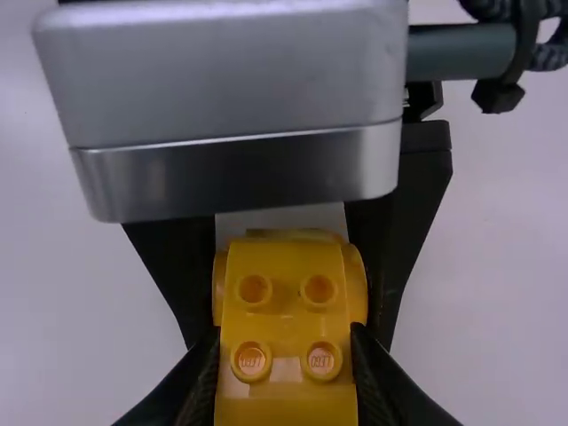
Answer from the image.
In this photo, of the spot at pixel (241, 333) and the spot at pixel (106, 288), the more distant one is the spot at pixel (106, 288).
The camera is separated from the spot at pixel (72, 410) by 130 mm.
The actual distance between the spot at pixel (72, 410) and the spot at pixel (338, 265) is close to 117 mm.
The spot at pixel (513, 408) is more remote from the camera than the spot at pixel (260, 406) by 53 mm.
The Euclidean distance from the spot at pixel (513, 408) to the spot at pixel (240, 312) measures 118 mm.
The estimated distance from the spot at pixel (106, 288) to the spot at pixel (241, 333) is 99 mm.
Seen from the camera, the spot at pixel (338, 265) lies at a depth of 96 mm.
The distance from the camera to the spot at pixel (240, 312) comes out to 89 mm.
